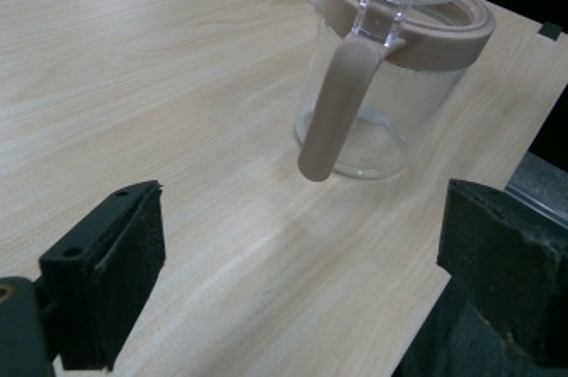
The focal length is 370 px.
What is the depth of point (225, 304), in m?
0.15
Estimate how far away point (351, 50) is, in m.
0.14
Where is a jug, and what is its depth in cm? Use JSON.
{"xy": [407, 26], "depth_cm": 15.0}
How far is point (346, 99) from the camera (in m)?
0.15
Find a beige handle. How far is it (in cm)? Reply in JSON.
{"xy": [359, 55], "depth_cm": 14.0}
